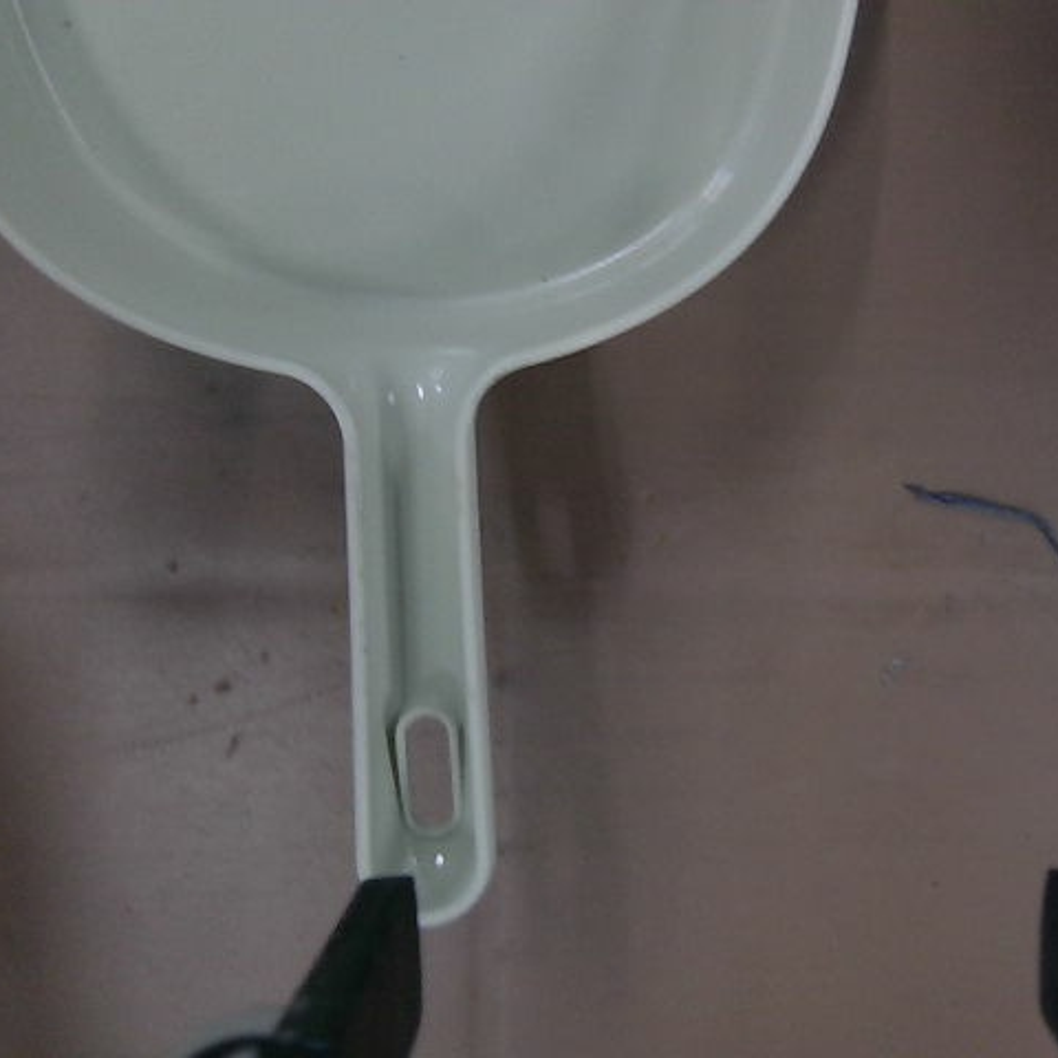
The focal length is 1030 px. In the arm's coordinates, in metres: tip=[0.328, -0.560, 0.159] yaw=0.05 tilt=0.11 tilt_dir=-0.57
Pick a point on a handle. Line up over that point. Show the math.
Handle: at (408, 413)
Spot straight below the gripper: (639, 620)
Gap right in the image ~ -0.057 m
Gap up in the image ~ 0.072 m
Image right, in the arm's axes = (cos(yaw), sin(yaw)) = (cos(0.05), sin(0.05)) = (0.999, 0.050)
Image up, in the arm's axes = (-sin(yaw), cos(yaw)) = (-0.050, 0.999)
Move = gap right * image right + gap up * image up = -0.057 * (0.999, 0.050) + 0.072 * (-0.050, 0.999) = (-0.061, 0.069) m
New position = tip + move = (0.328, -0.560) + (-0.061, 0.069) = (0.267, -0.491) m
Distance to move = sqrt((-0.061)**2 + 0.069**2) = 0.092 m
Lined up already (within 0.02 m)? 0.092 >= 0.02, so no
